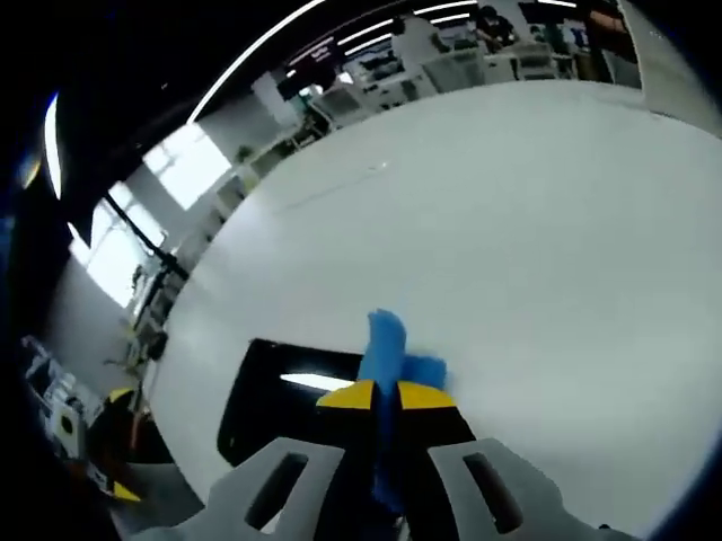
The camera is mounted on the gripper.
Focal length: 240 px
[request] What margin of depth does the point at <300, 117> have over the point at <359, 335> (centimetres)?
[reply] 316 cm
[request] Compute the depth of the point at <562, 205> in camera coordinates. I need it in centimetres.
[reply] 18 cm
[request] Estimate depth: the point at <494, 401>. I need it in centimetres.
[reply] 12 cm
